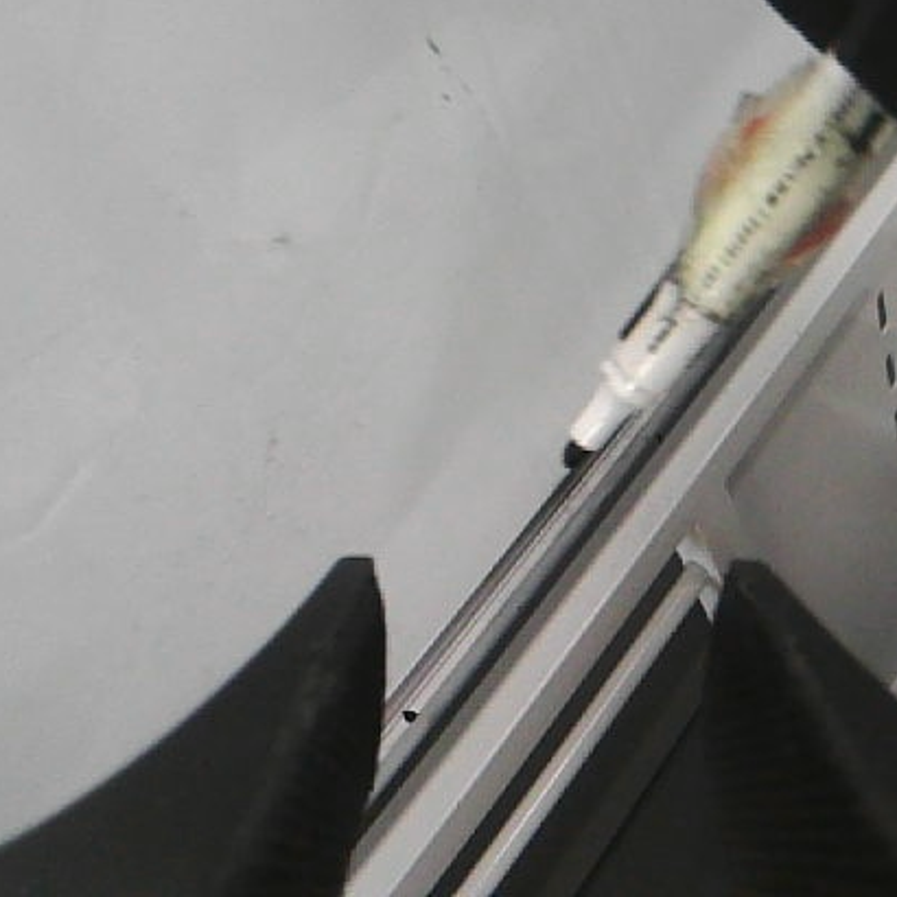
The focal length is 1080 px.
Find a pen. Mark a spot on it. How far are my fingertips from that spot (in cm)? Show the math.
Where the fingertips would meet: pixel (544, 635), depth ≈ 11.6 cm
Pen: pixel (788, 158), depth ≈ 18.1 cm
Ahead = object depth − fingertip depth = 18.1 − 11.6 = 6.5 cm
Right of the fingertips ≈ 4.1 cm
Down from the fingertips ≈ -6.1 cm
Distance = √(ahead² + right² + down²) = √(6.5² + 4.1² + (-6.1)²) = 9.8 cm
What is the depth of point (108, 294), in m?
0.195
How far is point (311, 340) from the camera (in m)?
0.234
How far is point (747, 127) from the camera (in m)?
0.191
